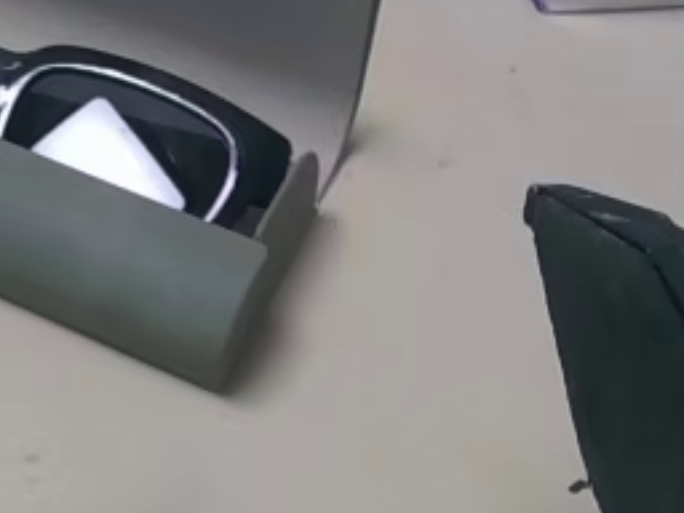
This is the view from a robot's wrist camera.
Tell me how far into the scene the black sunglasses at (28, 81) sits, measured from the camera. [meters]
Approximately 0.228 m
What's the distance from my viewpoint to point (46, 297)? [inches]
Approximately 8.3 in
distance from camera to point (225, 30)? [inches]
Approximately 10.1 in
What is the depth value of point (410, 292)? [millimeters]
Approximately 239 mm
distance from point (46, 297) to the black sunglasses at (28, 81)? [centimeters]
Approximately 5.2 cm
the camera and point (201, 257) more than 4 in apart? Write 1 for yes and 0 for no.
1
